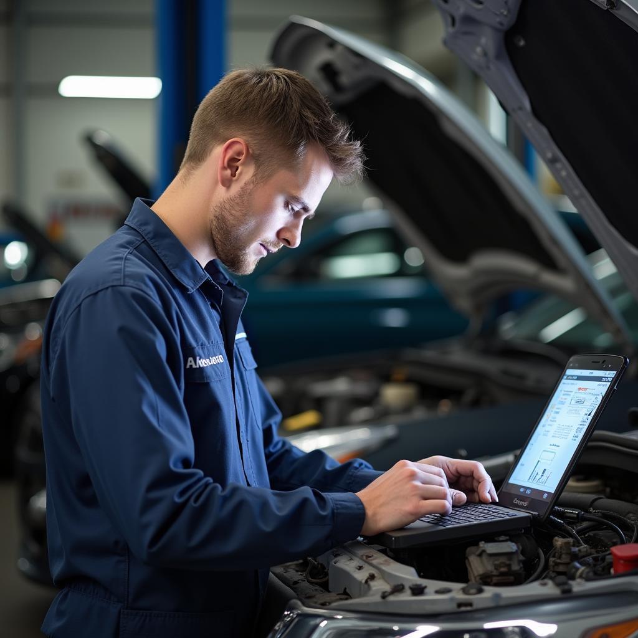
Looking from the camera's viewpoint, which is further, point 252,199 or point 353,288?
point 353,288

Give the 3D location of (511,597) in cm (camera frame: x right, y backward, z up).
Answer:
(27, -123, -39)

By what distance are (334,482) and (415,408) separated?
1.68m

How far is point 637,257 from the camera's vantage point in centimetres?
208

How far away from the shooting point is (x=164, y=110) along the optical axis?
4.09 metres

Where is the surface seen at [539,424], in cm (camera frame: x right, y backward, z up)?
(42, -167, -20)

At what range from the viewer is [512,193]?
2684mm

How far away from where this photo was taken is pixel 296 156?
1378 millimetres

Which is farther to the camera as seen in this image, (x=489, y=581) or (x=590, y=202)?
(x=590, y=202)

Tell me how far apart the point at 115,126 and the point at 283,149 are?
11791 millimetres

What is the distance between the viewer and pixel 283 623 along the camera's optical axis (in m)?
1.27

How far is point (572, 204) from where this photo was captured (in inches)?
82.7

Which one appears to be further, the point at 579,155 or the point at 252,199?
the point at 579,155

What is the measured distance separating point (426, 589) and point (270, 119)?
29.4 inches

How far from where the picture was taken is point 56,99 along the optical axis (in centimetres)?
1227

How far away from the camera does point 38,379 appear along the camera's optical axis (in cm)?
473

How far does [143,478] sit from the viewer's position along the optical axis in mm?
1158

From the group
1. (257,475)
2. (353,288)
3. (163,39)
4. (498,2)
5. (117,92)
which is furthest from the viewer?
(117,92)

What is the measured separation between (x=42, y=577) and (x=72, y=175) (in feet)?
33.5

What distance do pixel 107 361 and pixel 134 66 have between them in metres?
11.8

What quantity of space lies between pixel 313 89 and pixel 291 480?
738mm

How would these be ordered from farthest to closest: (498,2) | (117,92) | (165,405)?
1. (117,92)
2. (498,2)
3. (165,405)

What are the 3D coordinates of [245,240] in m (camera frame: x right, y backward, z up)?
(-0.12, -1.41, 0.13)
